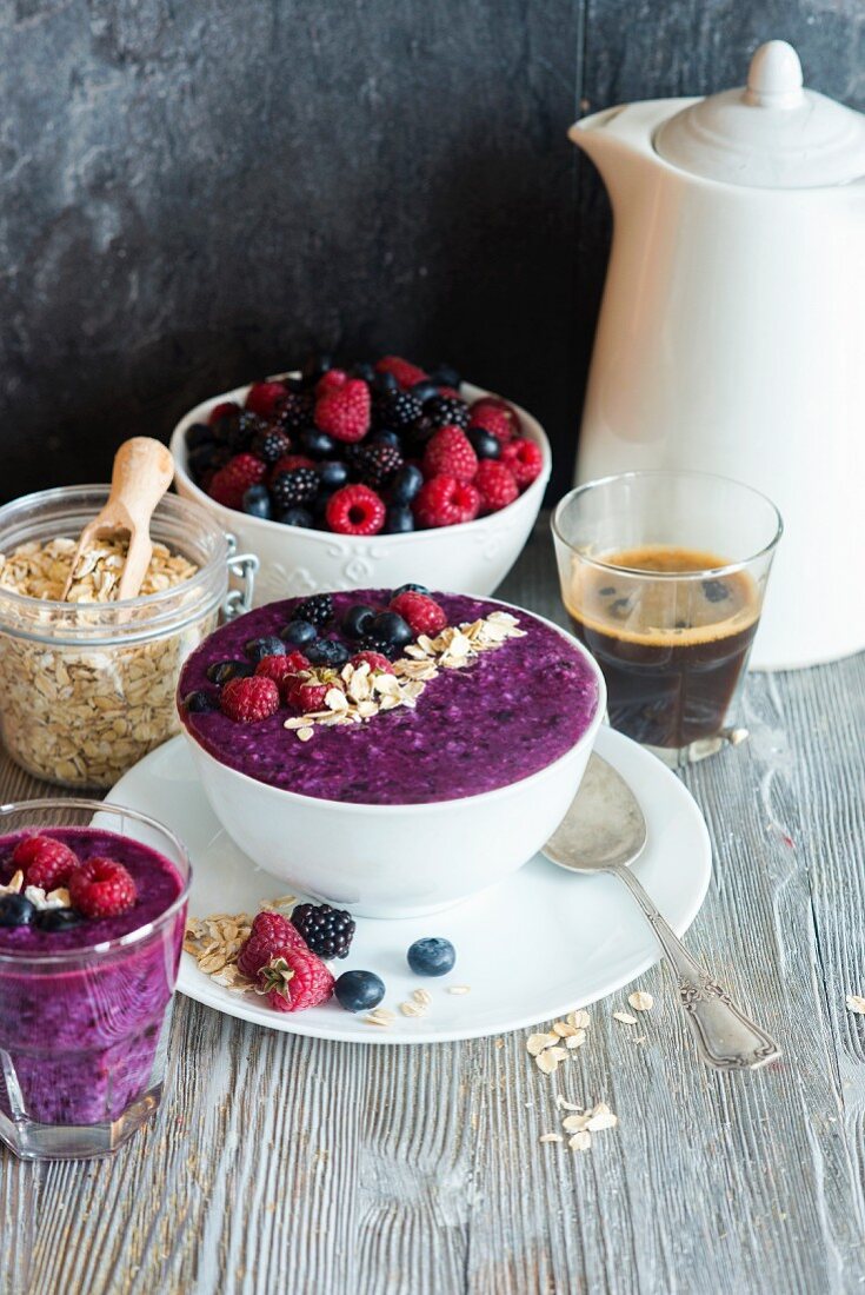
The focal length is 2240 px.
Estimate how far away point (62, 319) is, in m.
0.907
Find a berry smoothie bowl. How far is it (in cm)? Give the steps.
Location: (391, 741)
Endpoints: (190, 741), (593, 737)
Size in the image = sqrt((593 - 190)^2 + (741 - 737)^2) = 403 px
Physical size: about 12.9 cm
Distance = focal length * physical size / size in the image = 2240 * 12.9 / 403 = 71.7 cm
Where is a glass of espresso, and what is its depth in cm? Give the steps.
Location: (667, 598)
Endpoints: (654, 471), (685, 762)
Size in the image = sqrt((685 - 654)^2 + (762 - 471)^2) = 293 px
Physical size: about 10.7 cm
Distance = focal length * physical size / size in the image = 2240 * 10.7 / 293 = 81.8 cm
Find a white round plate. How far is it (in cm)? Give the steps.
Location: (491, 929)
Endpoints: (191, 908), (693, 918)
Size in the image = sqrt((693 - 191)^2 + (918 - 908)^2) = 502 px
Physical size: about 16.4 cm
Distance = focal length * physical size / size in the image = 2240 * 16.4 / 502 = 73.2 cm
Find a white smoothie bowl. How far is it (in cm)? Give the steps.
Location: (398, 832)
Endpoints: (243, 849), (565, 810)
Size in the image = sqrt((565 - 243)^2 + (849 - 810)^2) = 324 px
Physical size: about 10.2 cm
Distance = focal length * physical size / size in the image = 2240 * 10.2 / 324 = 70.5 cm
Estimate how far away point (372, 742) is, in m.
0.706
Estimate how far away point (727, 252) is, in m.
0.813
